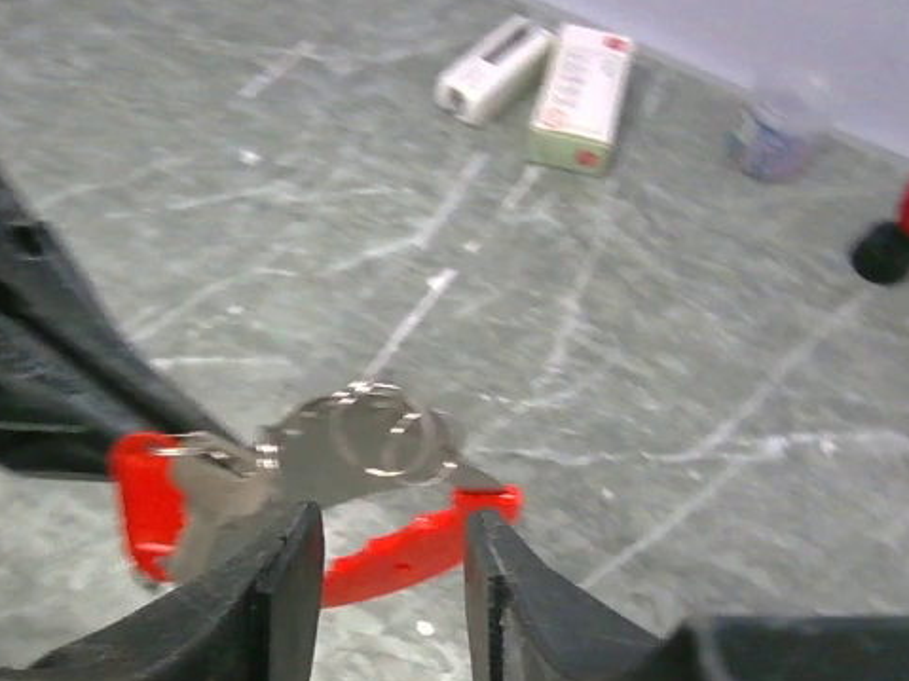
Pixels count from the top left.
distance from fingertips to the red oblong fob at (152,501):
86 millimetres.
